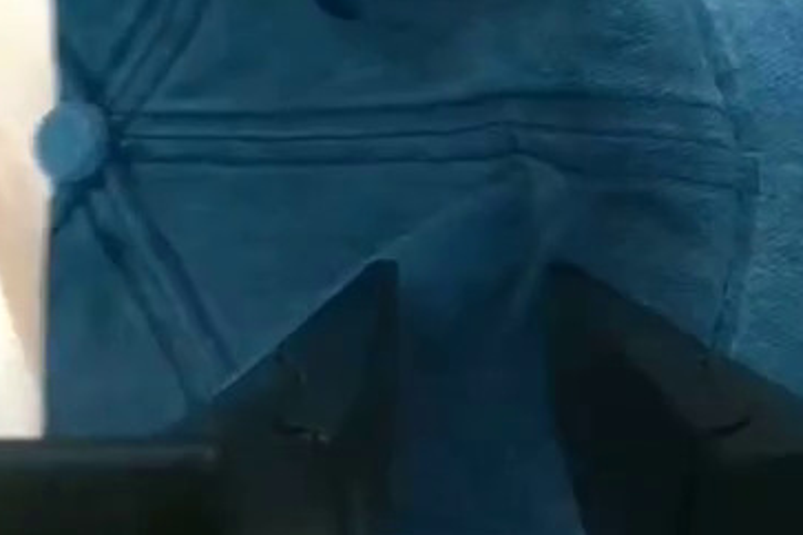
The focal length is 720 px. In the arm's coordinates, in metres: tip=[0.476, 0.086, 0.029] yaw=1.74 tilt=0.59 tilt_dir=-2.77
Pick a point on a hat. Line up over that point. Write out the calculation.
Hat: at (715, 74)
Going straight down, the gripper lands at: (479, 291)
Error right in the picture ≈ 0.037 m
Error up in the picture ≈ 0.033 m
Picture right, in the arm's axes = (cos(yaw), sin(yaw)) = (cos(1.74), sin(1.74)) = (-0.168, 0.986)
Picture up, in the arm's axes = (-sin(yaw), cos(yaw)) = (-0.986, -0.168)
Move = error right × picture right + error up × picture up = 0.037 × (-0.168, 0.986) + 0.033 × (-0.986, -0.168) = (-0.039, 0.031) m
Goal = tip + move = (0.476, 0.086) + (-0.039, 0.031) = (0.437, 0.117) m
Length of the move = √((-0.039)² + 0.031²) = 0.050 m
Lined up before the move (within 0.02 m)? 0.050 ≥ 0.02, so no
